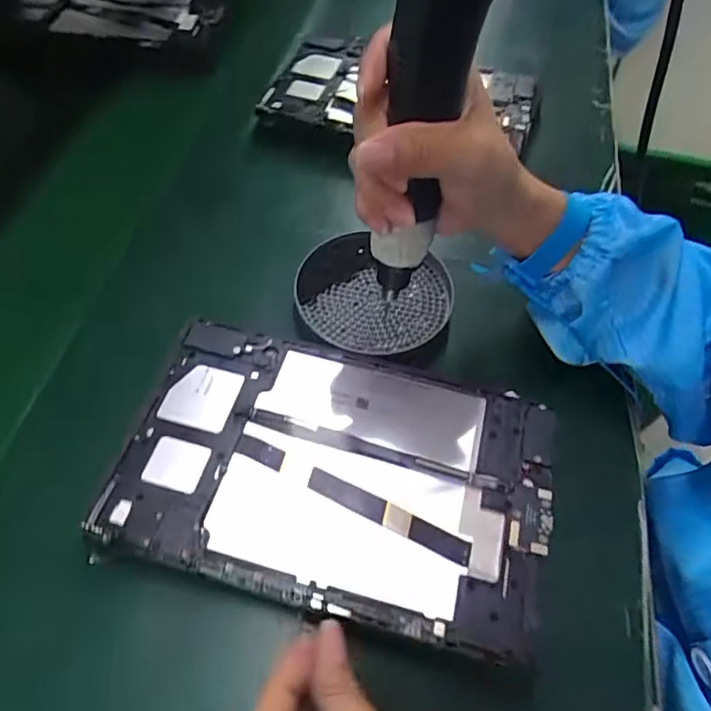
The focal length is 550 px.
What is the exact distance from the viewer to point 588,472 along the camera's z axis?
35.3 cm

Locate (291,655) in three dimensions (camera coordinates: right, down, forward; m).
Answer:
(-0.027, 0.125, 0.228)

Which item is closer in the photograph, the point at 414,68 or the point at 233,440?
the point at 414,68

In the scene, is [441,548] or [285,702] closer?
[285,702]

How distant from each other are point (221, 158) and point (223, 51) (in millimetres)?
230

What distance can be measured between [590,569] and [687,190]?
0.65 m

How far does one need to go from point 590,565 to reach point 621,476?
0.194ft

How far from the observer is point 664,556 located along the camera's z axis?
13.05 inches

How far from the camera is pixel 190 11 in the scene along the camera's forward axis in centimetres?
59.7

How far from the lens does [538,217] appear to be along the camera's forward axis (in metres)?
0.31

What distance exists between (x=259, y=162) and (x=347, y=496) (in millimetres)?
318

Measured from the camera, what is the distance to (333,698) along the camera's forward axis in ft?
0.72

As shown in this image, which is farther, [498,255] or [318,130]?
[318,130]

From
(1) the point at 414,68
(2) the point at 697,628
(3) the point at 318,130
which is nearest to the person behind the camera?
(1) the point at 414,68

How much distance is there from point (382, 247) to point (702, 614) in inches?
10.18

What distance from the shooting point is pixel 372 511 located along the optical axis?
30.8 cm

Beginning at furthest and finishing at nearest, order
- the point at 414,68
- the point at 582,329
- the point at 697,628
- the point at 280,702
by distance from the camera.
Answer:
the point at 582,329, the point at 697,628, the point at 414,68, the point at 280,702

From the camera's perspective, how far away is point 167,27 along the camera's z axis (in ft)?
1.88

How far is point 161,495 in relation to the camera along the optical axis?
0.30 m

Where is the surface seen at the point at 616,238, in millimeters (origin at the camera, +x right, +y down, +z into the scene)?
(150, -67, 315)

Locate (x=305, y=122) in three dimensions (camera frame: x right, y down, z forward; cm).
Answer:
(-4.5, -21.3, 50.0)

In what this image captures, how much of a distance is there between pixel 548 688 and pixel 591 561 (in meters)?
0.08

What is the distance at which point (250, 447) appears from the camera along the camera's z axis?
323mm
